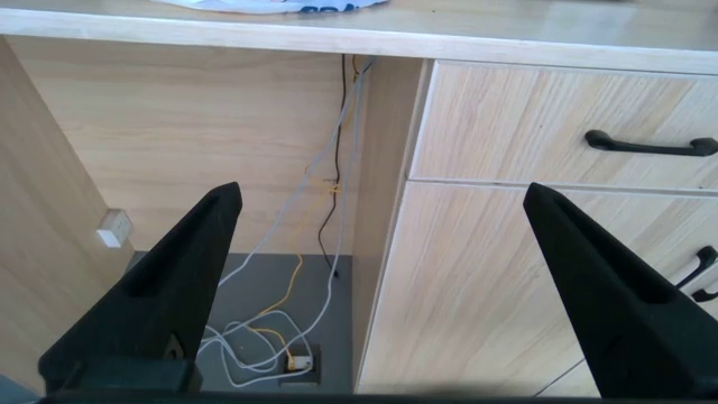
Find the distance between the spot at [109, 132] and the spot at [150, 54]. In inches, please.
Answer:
About 10.5 inches
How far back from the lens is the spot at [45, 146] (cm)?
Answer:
About 88.3 centimetres
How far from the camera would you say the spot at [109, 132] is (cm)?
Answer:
About 93.9 centimetres
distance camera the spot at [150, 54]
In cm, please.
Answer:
About 79.5 centimetres
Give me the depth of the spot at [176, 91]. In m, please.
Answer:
About 0.856 metres
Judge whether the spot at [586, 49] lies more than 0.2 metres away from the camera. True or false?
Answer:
True
